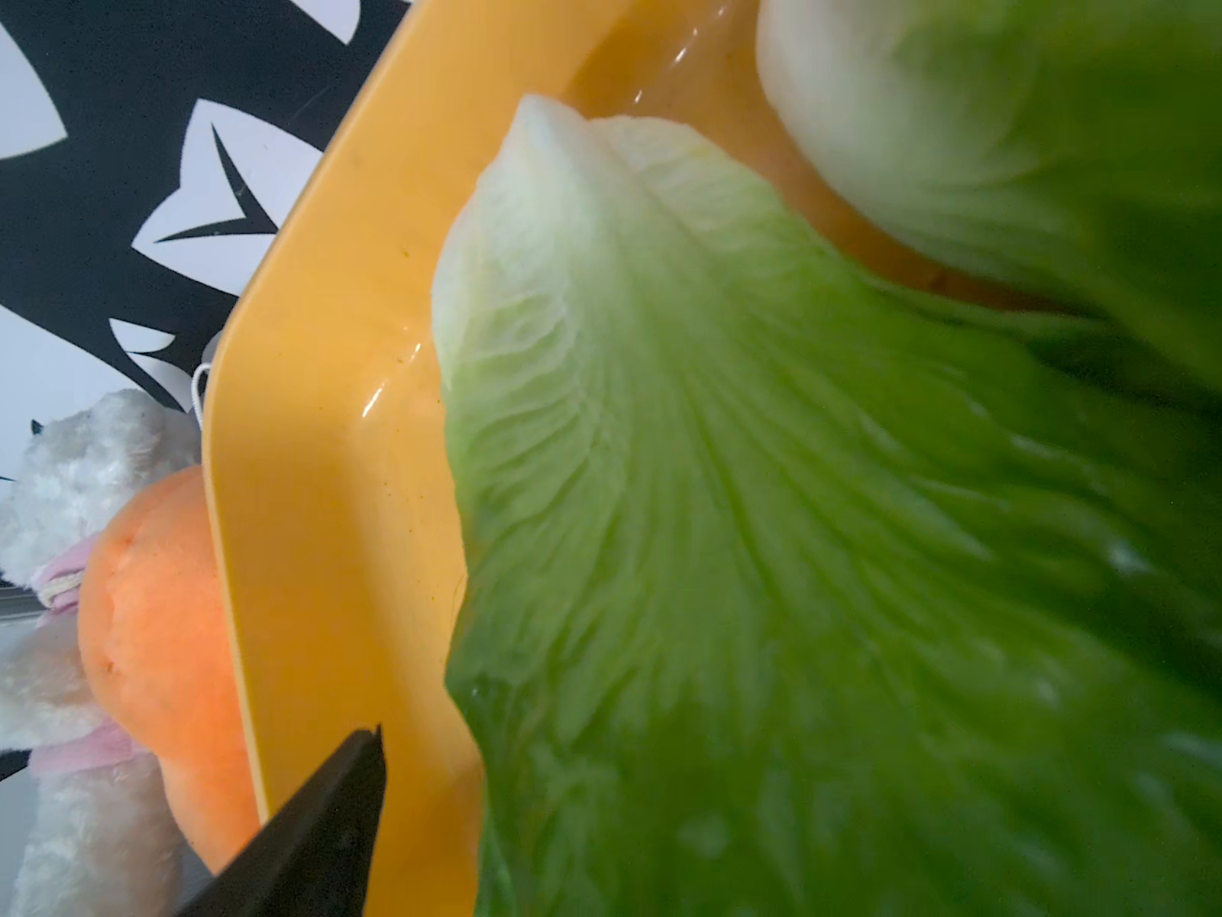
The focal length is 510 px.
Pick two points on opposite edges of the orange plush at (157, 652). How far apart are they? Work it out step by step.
Physical size ≈ 14.7 cm
Edge pixels: (131, 502), (191, 844)
Size in the image = √((191 - 131)² + (844 - 502)²) = 347 px
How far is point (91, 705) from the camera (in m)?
0.224
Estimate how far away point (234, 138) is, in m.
0.266
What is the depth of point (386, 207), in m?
0.176
